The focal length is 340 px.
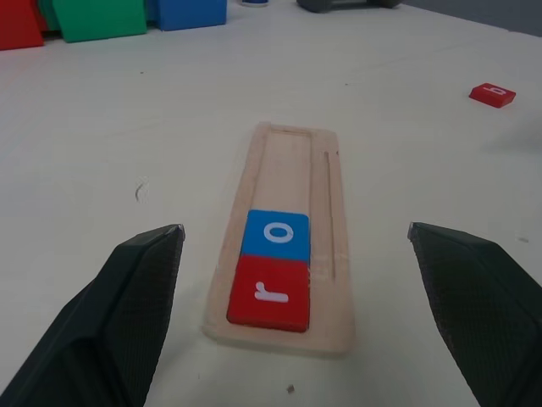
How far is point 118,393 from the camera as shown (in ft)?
0.210

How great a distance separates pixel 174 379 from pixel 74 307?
0.070 meters

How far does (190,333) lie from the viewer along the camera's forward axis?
133 mm

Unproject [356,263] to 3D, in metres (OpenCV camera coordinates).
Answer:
(0.041, 0.028, 0.164)

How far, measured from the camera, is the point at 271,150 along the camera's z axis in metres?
0.236

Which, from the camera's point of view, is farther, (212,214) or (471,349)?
(212,214)

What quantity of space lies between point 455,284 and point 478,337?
0.042 ft

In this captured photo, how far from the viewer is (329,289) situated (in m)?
0.152

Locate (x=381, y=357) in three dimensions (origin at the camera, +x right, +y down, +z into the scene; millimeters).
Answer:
(42, 58, 128)

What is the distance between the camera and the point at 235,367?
123 mm

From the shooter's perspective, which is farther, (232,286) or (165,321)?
(232,286)

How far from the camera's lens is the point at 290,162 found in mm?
224

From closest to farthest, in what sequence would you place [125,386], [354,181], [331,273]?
1. [125,386]
2. [331,273]
3. [354,181]

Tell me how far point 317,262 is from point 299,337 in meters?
0.041

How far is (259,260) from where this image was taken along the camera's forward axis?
5.75 inches

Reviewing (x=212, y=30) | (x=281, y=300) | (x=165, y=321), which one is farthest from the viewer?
(x=212, y=30)

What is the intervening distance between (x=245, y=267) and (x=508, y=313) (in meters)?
0.099

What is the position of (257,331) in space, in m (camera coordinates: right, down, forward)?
(-0.006, 0.049, 0.131)

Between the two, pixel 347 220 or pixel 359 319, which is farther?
pixel 347 220

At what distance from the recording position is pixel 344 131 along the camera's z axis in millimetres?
260

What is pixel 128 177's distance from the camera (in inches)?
8.16

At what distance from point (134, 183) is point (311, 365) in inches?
5.75

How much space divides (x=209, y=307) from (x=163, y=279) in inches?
2.35
